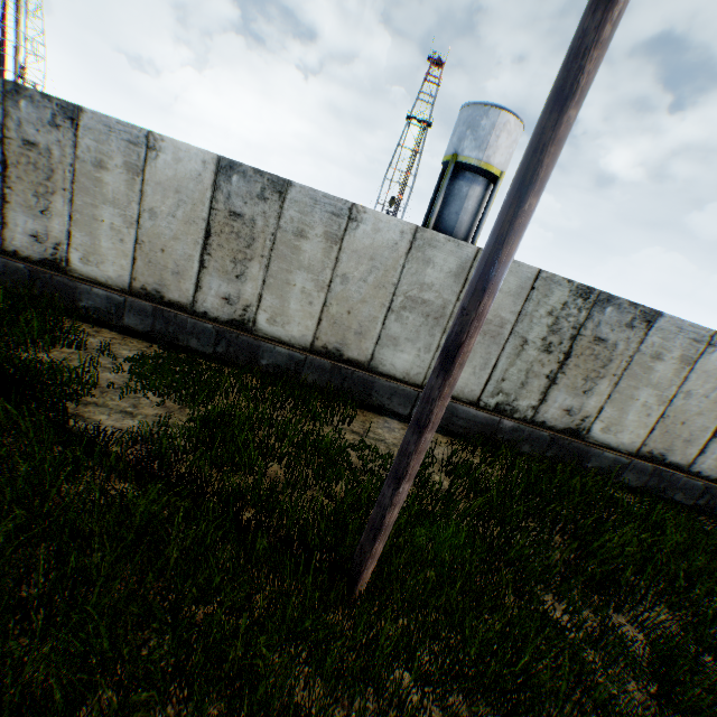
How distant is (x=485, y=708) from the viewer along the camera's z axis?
2.88 metres

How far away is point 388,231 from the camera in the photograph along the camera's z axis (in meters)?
6.53

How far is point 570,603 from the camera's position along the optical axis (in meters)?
4.14

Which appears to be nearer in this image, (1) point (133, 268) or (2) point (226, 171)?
(2) point (226, 171)

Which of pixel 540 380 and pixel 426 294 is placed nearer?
pixel 426 294

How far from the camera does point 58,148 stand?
629cm

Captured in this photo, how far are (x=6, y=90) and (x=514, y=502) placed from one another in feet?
35.1

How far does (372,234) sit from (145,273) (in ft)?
14.5

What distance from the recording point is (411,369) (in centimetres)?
732

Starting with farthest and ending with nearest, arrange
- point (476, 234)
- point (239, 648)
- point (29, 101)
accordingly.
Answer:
1. point (476, 234)
2. point (29, 101)
3. point (239, 648)

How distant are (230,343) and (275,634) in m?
5.47

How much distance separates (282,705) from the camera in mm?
2621

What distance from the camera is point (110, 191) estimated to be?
648cm

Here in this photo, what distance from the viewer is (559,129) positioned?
7.14ft

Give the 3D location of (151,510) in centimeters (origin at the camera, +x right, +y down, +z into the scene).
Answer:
(-205, 150, 355)

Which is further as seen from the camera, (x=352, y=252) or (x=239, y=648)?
(x=352, y=252)

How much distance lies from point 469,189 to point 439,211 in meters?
2.14

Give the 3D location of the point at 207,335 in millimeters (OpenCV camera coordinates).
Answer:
(-3029, -462, 7207)

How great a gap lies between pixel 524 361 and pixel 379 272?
135 inches

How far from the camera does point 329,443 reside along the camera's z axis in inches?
214

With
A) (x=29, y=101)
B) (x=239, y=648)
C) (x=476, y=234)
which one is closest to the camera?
(x=239, y=648)

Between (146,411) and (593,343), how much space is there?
799 centimetres

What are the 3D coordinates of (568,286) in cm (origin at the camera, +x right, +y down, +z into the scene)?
(394, -136, 672)
